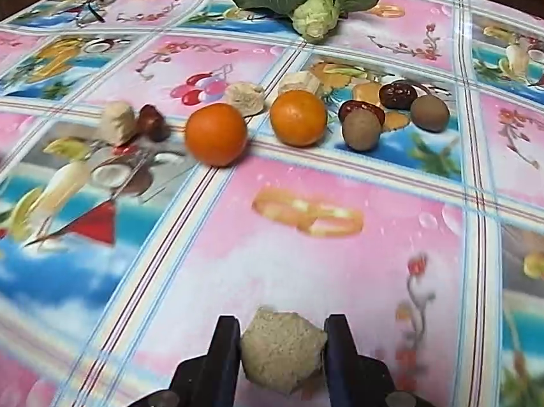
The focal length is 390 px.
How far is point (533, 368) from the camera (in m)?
0.129
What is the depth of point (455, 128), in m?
0.230
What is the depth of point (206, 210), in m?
0.179
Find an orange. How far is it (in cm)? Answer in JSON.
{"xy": [299, 113], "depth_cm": 19.2}
